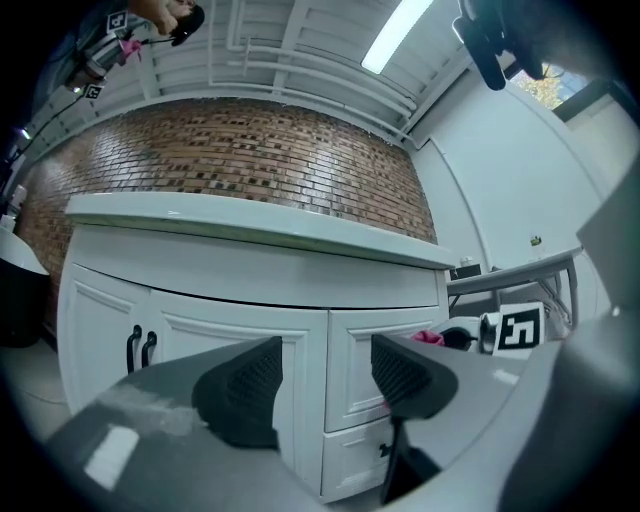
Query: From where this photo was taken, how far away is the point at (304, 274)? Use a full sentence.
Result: Looking through the camera, the point at (304, 274) is about 0.240 metres away.
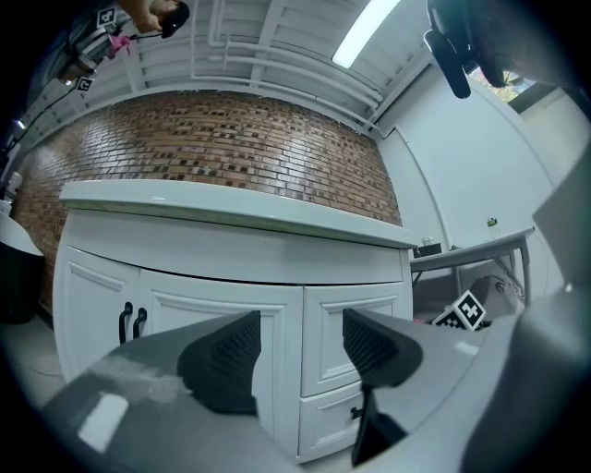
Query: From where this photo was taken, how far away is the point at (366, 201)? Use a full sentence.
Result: Looking through the camera, the point at (366, 201) is about 1.070 metres away.
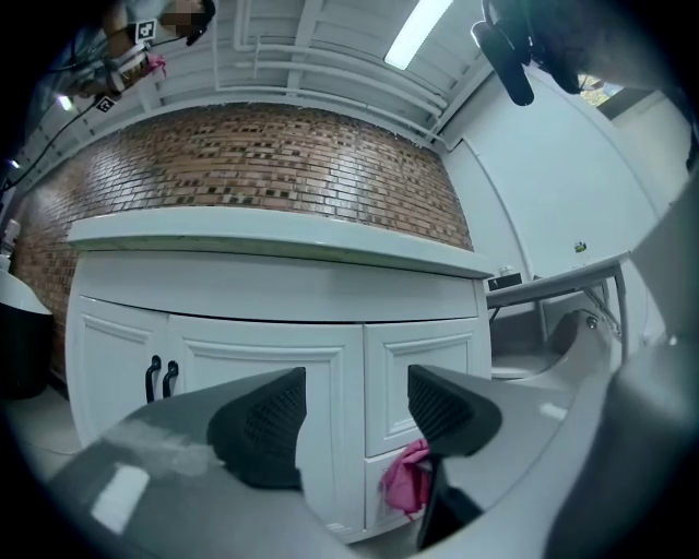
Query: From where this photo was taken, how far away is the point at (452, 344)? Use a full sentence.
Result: Looking through the camera, the point at (452, 344) is about 0.287 metres away.
